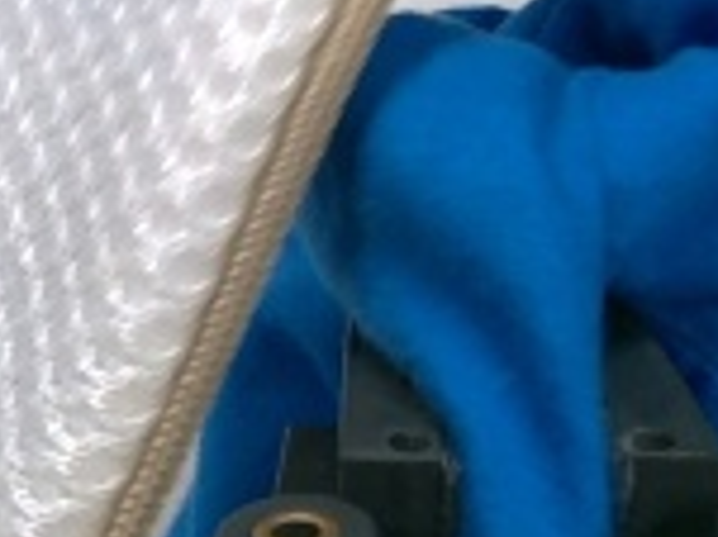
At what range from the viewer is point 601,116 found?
92 mm

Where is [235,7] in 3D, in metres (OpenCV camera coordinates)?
(-0.011, -0.023, 0.093)

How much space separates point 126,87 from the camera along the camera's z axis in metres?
0.103

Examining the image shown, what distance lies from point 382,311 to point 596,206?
2.1 centimetres

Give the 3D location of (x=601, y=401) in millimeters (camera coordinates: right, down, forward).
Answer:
(19, 11, 81)

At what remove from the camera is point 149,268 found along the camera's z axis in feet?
0.324

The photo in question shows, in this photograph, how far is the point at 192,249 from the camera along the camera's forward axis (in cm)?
9.6

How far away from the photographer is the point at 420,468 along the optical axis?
76 mm

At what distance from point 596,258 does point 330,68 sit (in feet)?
0.088

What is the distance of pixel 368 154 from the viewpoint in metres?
0.087

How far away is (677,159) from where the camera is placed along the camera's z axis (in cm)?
9.1

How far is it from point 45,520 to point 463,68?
57 mm

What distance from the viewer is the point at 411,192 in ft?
0.279

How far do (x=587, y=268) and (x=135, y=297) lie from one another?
0.043 meters

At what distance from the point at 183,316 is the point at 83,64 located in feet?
0.099

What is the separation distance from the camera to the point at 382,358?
0.090 metres

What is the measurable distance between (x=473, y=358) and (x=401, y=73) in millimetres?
26

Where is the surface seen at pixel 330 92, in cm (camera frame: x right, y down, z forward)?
(-0.2, -1.4, 8.3)
